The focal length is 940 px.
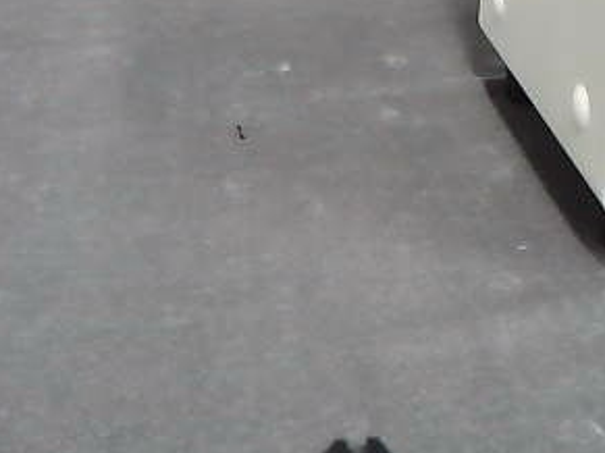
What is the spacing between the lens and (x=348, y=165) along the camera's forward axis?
0.442 meters

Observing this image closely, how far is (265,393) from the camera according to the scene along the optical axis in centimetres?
31.0

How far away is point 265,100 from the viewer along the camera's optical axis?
503 millimetres

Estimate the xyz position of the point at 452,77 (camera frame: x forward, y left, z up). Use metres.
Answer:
(0.525, -0.084, 0.083)

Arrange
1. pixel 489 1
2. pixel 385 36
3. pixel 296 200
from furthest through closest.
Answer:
pixel 385 36, pixel 489 1, pixel 296 200

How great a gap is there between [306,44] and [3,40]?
0.597 feet

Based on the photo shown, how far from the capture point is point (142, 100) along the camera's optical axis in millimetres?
505

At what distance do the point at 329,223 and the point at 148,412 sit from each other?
0.126 meters

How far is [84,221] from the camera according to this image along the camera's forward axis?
404 mm

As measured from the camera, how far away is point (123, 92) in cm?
51.6

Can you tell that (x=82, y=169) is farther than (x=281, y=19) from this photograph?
No

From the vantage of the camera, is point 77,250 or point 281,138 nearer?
point 77,250

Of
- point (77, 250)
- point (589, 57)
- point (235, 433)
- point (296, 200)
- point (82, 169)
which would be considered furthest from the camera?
point (82, 169)

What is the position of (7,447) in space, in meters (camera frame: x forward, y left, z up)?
(0.294, 0.090, -0.068)

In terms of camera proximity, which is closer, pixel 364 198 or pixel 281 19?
pixel 364 198

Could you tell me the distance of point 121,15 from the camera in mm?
615

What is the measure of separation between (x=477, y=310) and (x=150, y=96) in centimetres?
24.3

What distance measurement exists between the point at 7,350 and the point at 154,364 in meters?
0.053

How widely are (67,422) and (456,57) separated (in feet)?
1.103

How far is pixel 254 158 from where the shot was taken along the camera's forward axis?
0.448 meters

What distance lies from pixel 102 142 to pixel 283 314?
167mm

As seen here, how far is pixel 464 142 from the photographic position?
0.458m

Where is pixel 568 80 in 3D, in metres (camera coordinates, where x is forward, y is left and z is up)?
(0.375, -0.107, 0.059)
